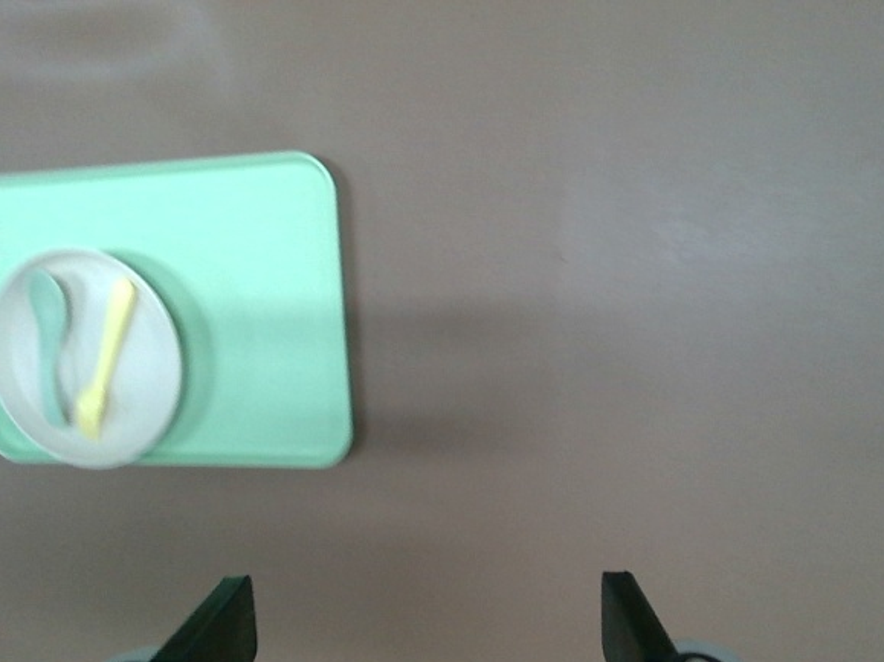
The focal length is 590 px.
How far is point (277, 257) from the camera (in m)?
0.50
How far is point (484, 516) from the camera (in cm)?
50.7
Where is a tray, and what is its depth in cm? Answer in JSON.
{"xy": [231, 237], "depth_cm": 50.7}
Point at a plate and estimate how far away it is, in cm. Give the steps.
Position in the image: (147, 382)
Opposite edges: (8, 280), (162, 434)
Apparent span = √((162 - 8)² + (434 - 280)²) = 218 px
True span ≈ 19.2 cm
Depth = focal length · true span / apparent span = 590 · 19.2 / 218 = 52.0 cm
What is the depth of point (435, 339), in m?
0.49
